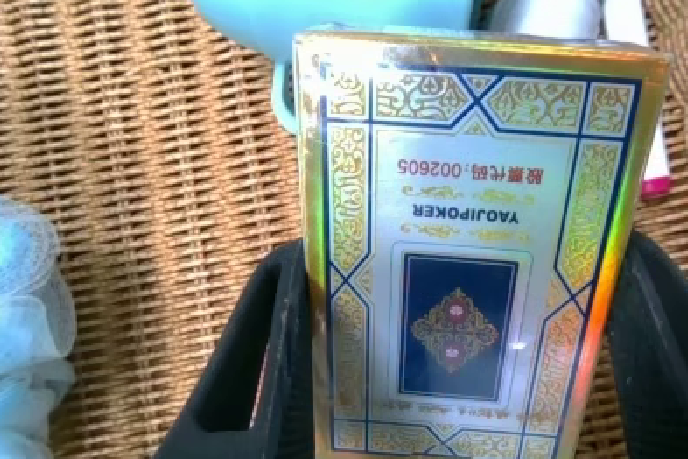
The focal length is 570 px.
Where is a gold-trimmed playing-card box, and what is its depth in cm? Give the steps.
Position in the image: (461, 256)
Edge pixels: (306, 242), (619, 264)
Apparent size = sqrt((619 - 306)**2 + (264 - 242)**2) = 314 px
Real size ~ 6.1 cm
Distance from the camera = focal length * real size / apparent size = 570 * 6.1 / 314 = 11.1 cm
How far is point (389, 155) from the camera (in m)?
0.102
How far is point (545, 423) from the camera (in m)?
0.127
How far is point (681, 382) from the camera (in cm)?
8.8
